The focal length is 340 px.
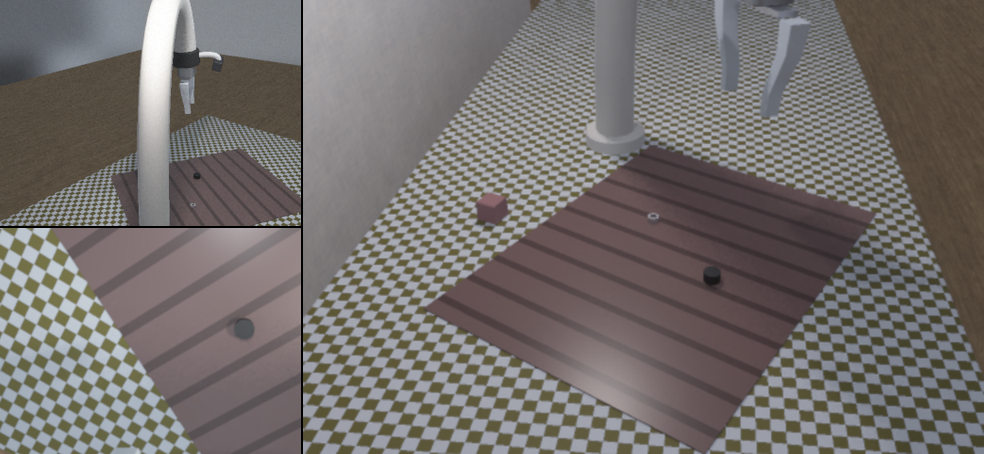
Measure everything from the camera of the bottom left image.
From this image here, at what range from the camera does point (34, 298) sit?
37.3 cm

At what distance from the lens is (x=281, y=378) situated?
32.2cm

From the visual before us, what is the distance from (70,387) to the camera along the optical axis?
0.384 meters

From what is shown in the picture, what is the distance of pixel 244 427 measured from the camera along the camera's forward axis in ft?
1.122

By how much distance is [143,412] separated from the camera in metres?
0.369

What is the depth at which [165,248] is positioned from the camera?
1.078 feet
